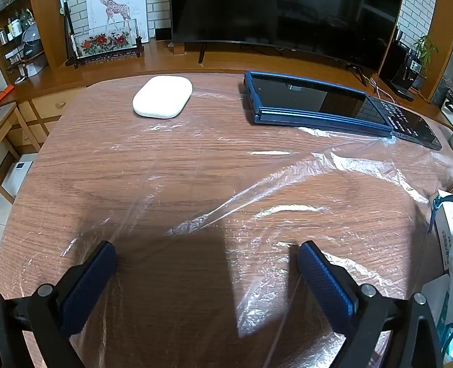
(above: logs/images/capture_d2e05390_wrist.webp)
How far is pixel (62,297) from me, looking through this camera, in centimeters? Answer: I'd say 5.5 centimeters.
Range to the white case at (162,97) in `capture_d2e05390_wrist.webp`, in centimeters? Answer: 16.8 centimeters from the camera.
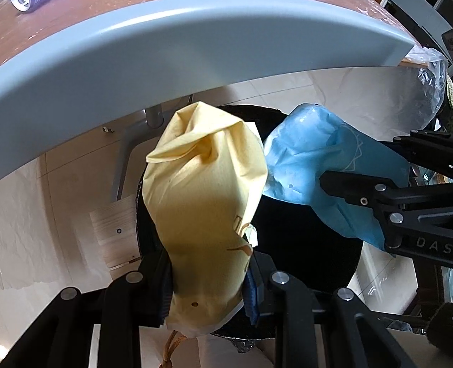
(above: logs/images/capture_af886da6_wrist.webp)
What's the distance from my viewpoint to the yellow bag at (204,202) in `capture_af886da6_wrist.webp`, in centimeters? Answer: About 7.5 centimeters from the camera.
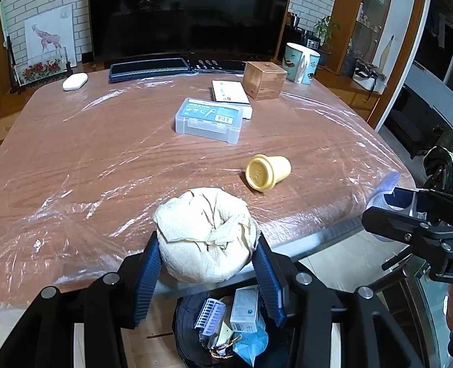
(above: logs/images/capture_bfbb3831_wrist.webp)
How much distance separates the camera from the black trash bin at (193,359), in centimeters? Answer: Roughly 23.3 centimeters from the viewpoint.
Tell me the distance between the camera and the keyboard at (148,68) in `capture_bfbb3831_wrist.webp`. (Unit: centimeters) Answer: 35.9 centimeters from the camera.
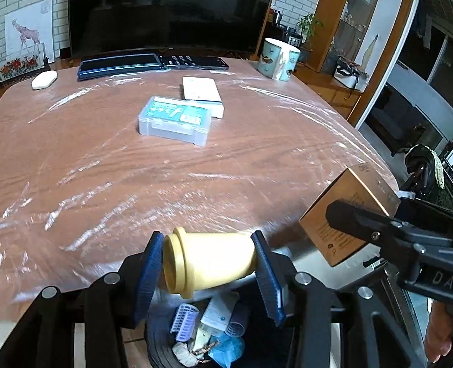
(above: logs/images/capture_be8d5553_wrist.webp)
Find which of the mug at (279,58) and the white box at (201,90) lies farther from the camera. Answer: The mug is further away.
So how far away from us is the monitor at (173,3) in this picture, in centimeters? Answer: Estimated at 90.0 centimeters.
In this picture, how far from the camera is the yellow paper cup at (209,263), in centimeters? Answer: About 9.0 centimeters.
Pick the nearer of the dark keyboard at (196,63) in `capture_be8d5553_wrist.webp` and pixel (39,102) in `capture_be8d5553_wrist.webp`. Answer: That's pixel (39,102) in `capture_be8d5553_wrist.webp`.
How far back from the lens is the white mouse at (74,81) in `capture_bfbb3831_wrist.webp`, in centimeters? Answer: It's 31.3 centimeters away.
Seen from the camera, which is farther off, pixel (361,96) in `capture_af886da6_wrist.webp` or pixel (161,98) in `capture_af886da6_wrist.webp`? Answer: Looks like pixel (361,96) in `capture_af886da6_wrist.webp`.
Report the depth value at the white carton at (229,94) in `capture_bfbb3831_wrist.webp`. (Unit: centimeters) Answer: I'd estimate 31.8 centimeters.
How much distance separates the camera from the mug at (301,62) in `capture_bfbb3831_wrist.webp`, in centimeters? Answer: 41.5 centimeters from the camera.
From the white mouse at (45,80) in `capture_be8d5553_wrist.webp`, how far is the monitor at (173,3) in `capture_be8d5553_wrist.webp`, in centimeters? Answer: Roughly 105.2 centimeters.
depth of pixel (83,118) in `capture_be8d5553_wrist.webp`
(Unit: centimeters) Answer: Close to 23.4 centimeters.
